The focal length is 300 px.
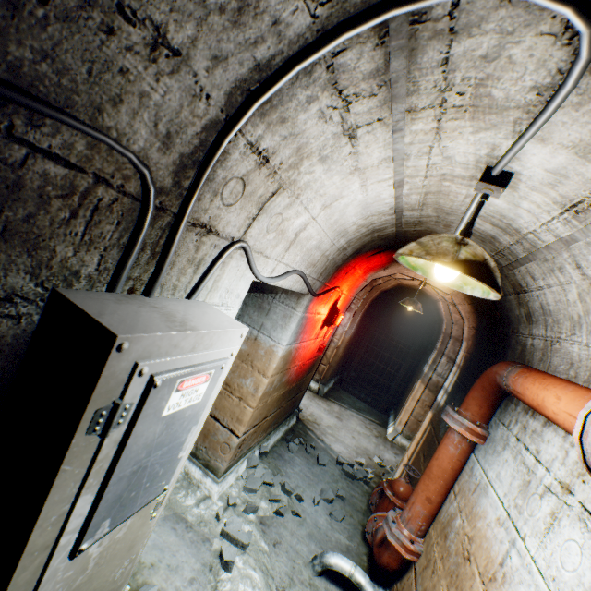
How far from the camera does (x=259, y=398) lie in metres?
2.74

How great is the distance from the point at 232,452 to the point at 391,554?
1.56 m

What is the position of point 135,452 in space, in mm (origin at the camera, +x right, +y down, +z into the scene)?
(-447, 440, 825)

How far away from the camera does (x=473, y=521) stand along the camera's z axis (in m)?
1.84

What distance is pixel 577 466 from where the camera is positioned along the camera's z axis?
4.23 feet

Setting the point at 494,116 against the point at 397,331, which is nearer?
the point at 494,116

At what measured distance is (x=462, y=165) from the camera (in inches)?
55.2

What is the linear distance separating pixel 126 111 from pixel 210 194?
1.19 ft

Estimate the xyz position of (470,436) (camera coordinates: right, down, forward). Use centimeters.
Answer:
(130, 105, 220)

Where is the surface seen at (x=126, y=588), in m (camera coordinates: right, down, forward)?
(-1.04, 1.81, 1.83)

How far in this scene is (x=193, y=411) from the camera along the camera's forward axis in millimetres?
1018

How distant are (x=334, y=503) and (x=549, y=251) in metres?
3.42

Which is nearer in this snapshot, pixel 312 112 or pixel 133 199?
pixel 133 199

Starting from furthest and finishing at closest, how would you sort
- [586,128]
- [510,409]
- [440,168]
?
1. [510,409]
2. [440,168]
3. [586,128]

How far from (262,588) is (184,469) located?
118cm

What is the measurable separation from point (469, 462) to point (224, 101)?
2.79 meters

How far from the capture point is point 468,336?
3.86 m

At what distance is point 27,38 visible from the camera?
1.60 ft

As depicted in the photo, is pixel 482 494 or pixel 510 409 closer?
pixel 482 494

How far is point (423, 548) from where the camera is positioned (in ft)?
7.53

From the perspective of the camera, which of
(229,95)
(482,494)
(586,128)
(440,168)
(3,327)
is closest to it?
(3,327)

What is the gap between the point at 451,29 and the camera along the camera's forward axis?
772mm

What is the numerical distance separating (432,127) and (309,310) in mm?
1946
